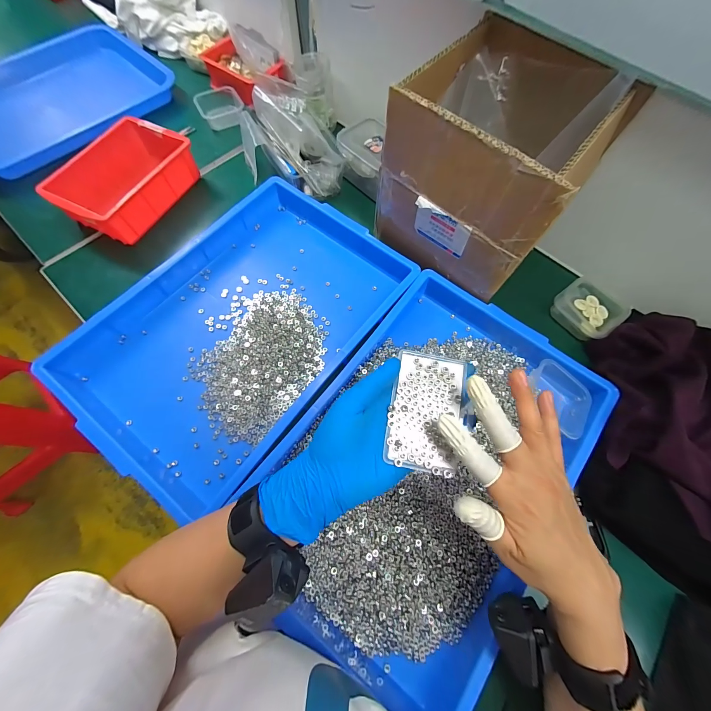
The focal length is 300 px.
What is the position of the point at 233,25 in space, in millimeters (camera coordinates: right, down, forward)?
(-228, -619, 563)

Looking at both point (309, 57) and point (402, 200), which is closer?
point (402, 200)

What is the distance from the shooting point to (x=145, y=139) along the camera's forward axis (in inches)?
20.52

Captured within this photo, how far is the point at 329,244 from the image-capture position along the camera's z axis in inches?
19.32

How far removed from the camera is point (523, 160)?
0.262m

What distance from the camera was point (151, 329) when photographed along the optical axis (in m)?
0.427

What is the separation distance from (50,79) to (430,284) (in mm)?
933

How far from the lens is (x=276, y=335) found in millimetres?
420

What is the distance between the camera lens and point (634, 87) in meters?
0.296

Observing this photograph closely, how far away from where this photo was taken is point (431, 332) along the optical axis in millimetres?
440

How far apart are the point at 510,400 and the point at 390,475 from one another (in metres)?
0.234

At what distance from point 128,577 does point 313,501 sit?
0.184 meters

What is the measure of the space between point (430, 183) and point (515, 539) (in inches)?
13.80

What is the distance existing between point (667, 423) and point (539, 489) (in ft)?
0.741

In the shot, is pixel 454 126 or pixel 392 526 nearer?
pixel 454 126

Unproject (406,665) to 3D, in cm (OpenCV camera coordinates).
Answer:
(5.2, 31.5, 30.5)

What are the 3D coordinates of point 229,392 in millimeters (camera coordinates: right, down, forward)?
(-165, 49, 394)

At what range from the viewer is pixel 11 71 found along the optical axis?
1.988ft

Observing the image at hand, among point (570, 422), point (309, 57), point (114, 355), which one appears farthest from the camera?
point (309, 57)

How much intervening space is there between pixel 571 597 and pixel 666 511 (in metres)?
0.215

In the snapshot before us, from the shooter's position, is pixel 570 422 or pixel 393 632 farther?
pixel 570 422

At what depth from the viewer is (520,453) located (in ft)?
0.724

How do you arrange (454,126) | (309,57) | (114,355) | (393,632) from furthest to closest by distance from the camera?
(309,57) > (114,355) > (393,632) > (454,126)
